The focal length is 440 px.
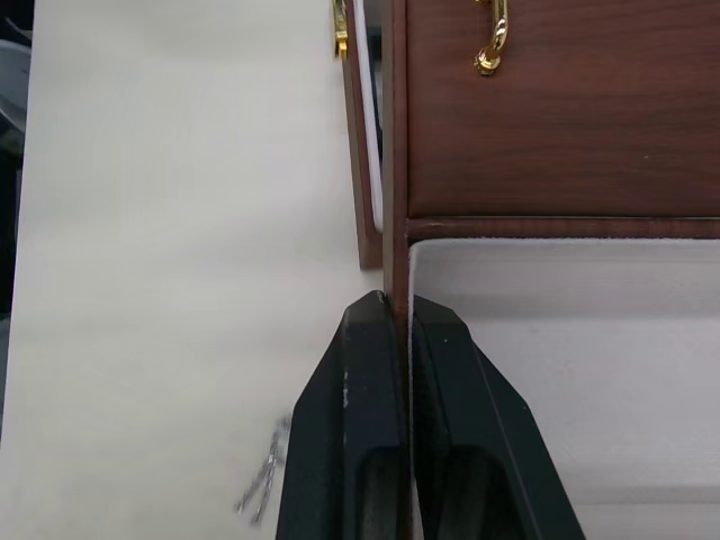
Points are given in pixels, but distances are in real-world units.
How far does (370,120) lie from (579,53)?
4.00 inches

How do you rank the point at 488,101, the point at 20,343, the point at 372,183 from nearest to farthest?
the point at 488,101 < the point at 372,183 < the point at 20,343

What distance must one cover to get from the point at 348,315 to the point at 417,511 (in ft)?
0.112

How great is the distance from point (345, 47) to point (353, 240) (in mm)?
89

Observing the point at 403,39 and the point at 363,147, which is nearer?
the point at 403,39

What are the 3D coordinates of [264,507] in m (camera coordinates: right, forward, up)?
(-0.041, 0.193, -0.106)

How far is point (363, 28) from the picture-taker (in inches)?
7.48

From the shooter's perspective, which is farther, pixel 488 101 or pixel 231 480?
pixel 231 480

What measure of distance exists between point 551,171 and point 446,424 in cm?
5.3

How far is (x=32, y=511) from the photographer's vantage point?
0.622 ft

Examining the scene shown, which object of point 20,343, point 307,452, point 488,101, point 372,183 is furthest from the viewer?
point 20,343

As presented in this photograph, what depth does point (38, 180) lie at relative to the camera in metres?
0.226

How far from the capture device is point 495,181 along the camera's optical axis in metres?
0.083

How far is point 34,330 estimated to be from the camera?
0.208 meters

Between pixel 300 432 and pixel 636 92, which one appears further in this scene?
pixel 636 92

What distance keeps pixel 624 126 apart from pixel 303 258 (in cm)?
15.7

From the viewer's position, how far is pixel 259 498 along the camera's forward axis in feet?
0.636

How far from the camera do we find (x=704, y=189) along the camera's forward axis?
86 mm

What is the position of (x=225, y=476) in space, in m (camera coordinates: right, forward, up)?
(-0.059, 0.196, -0.093)

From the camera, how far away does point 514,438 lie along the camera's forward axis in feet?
0.197

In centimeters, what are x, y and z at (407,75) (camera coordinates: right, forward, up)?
(1.0, 8.6, 3.8)

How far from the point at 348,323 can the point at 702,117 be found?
0.084m

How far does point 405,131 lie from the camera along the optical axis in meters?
0.083
